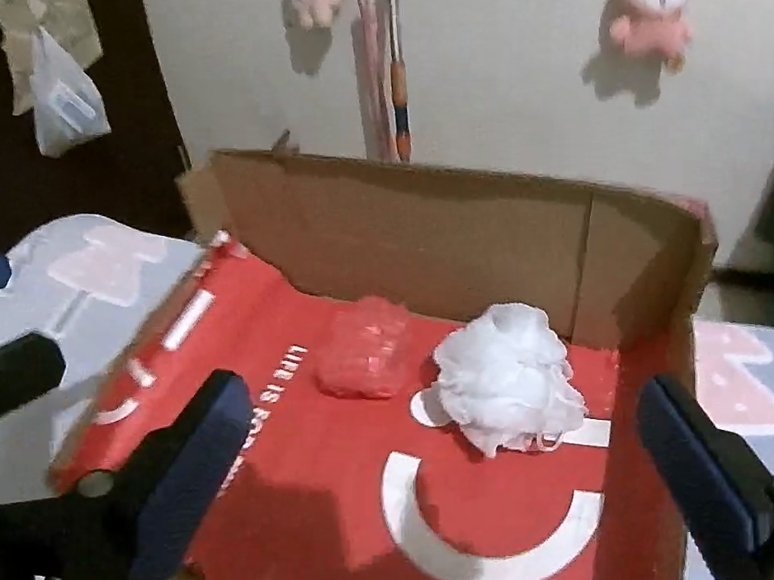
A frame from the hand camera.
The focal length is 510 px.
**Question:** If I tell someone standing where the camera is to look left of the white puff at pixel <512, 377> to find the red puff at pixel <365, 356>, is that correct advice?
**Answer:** yes

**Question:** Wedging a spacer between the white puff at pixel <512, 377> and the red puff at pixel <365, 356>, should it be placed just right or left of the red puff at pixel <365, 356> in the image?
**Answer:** right

